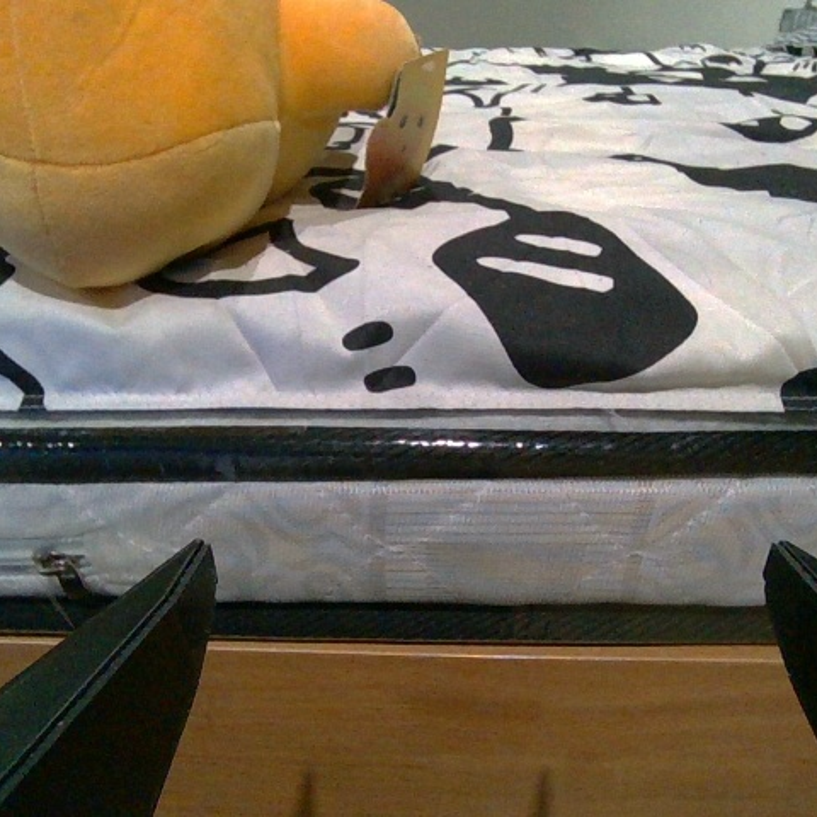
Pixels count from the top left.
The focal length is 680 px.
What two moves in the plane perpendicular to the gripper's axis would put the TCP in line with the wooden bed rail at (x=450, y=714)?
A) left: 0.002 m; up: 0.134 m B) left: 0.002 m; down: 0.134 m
B
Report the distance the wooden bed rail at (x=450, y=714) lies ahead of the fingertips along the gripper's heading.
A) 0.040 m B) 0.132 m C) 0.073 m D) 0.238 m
C
